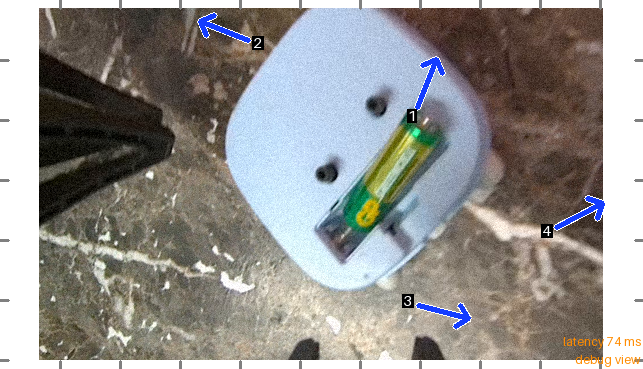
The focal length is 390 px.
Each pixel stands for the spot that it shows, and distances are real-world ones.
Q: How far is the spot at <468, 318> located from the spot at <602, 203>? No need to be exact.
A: Somewhere around 69 mm.
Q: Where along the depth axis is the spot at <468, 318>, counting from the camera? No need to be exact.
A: Close to 167 mm.
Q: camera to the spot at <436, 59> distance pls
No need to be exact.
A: Close to 126 mm.
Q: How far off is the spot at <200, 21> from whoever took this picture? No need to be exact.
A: Looks like 215 mm.
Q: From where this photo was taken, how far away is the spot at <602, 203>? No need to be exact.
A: Looks like 140 mm.
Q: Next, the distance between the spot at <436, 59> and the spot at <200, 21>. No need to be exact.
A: 146 mm
